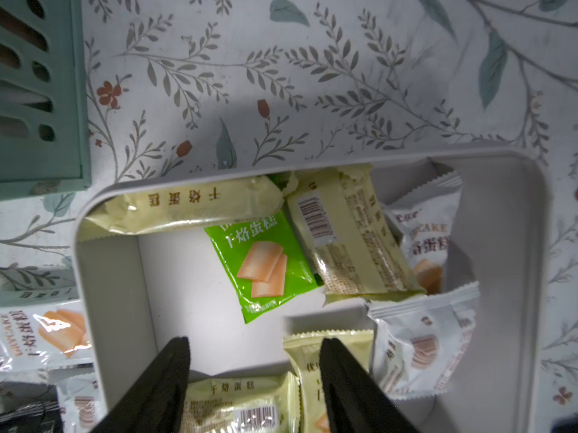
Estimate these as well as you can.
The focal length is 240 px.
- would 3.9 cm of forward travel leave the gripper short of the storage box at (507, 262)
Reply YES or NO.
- NO
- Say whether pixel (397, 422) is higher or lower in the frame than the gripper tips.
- lower
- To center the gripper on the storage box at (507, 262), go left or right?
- right
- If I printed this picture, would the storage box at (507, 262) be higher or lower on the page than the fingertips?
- higher
